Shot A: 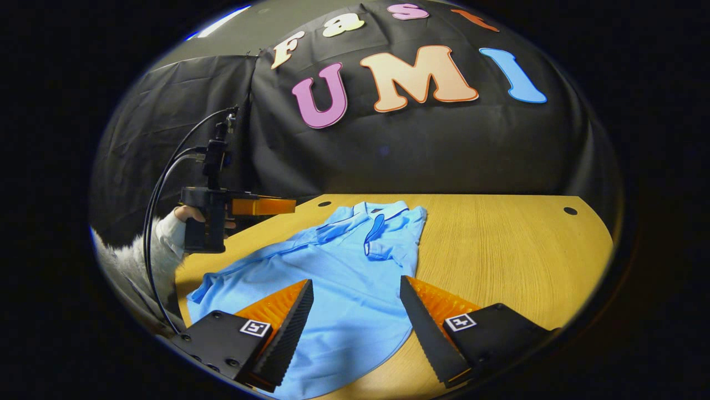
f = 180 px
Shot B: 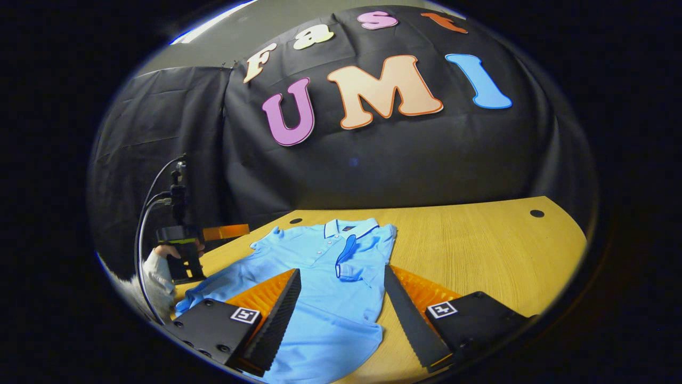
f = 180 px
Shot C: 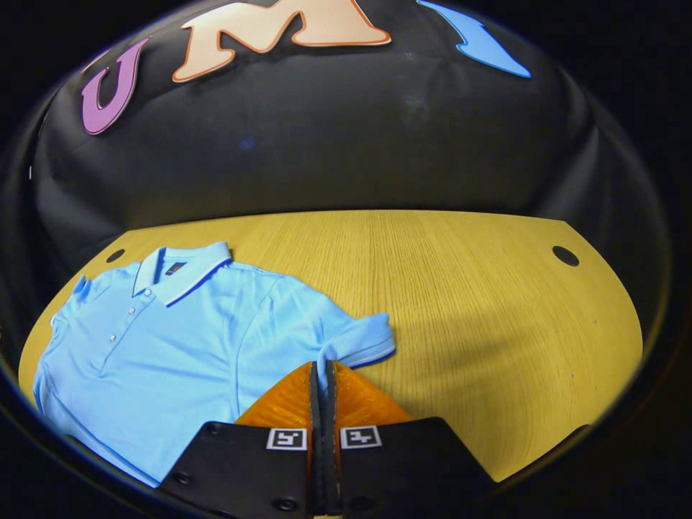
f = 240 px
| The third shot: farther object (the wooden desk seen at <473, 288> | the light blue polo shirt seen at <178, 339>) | The wooden desk |
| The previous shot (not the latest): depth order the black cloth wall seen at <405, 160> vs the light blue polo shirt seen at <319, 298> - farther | The black cloth wall |
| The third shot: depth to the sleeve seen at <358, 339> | 164 mm |
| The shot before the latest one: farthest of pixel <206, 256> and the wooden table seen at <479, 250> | Pixel <206, 256> |
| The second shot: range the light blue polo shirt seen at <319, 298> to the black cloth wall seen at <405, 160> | 516 mm |
